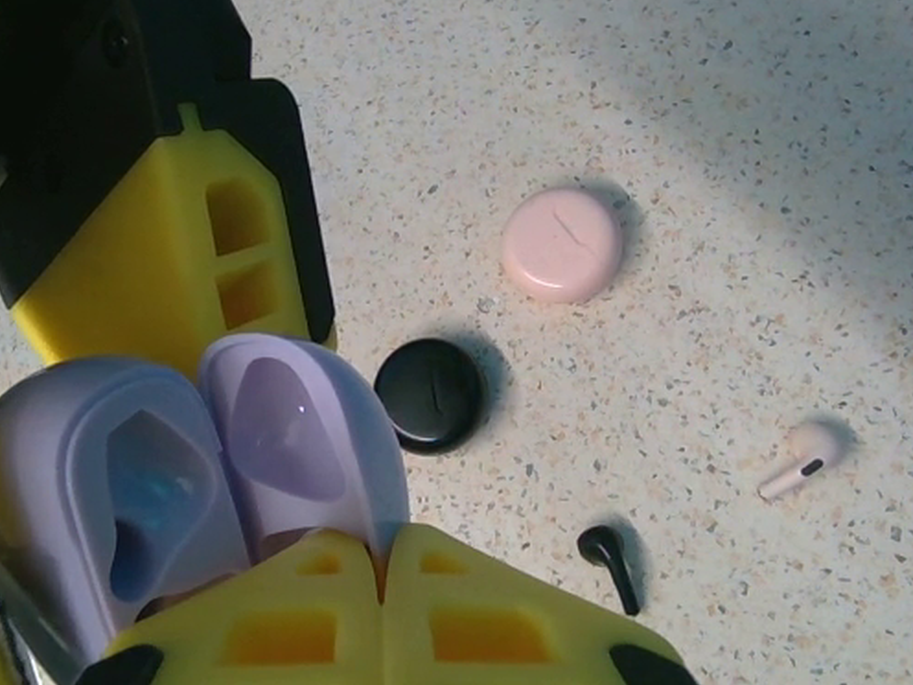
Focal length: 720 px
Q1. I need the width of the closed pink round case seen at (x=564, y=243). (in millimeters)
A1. 48

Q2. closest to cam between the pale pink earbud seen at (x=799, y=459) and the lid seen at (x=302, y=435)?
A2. lid

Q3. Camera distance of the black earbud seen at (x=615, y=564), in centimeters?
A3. 26.0

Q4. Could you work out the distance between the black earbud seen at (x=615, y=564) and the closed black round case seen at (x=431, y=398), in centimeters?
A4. 9.1

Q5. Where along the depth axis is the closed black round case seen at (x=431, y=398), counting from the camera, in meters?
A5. 0.294

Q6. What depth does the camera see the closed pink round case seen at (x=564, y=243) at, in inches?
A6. 11.5

